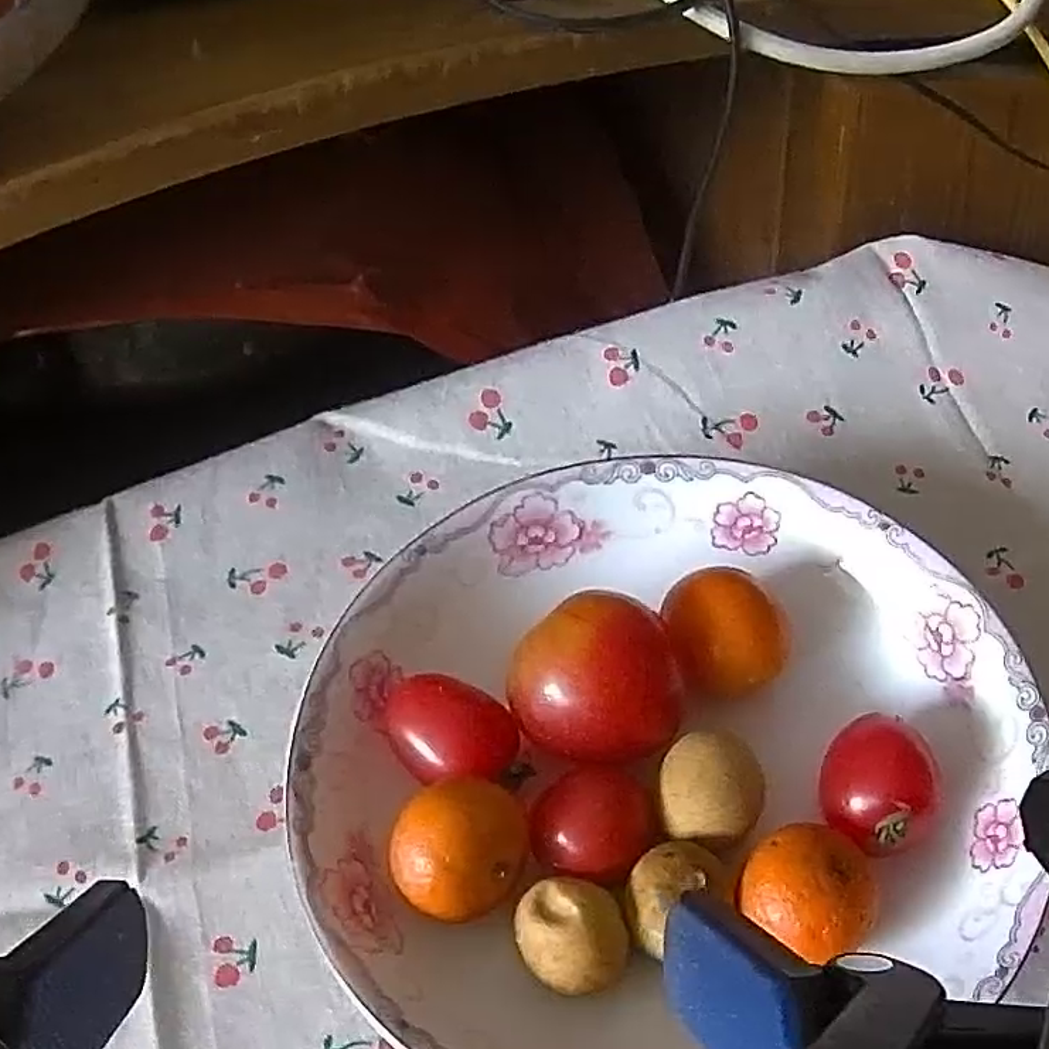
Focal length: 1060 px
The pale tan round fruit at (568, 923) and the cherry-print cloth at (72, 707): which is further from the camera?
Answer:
That's the cherry-print cloth.
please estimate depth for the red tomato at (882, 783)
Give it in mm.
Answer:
I'd say 225 mm.
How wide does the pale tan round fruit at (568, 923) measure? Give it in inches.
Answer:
I'd put it at 0.9 in.
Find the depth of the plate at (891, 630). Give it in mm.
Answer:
That's 264 mm.
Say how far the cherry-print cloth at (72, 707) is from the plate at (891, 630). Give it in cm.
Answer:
I'd say 23.7 cm.
